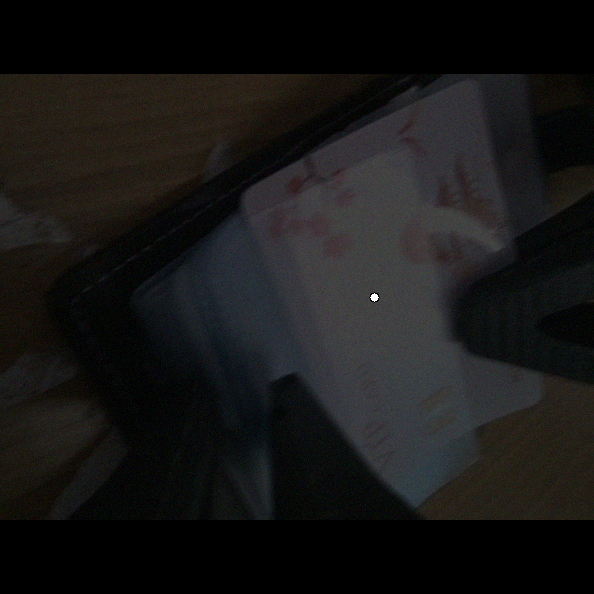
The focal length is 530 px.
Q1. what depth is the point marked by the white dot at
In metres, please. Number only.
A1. 0.109

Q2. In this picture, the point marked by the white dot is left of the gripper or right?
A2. right

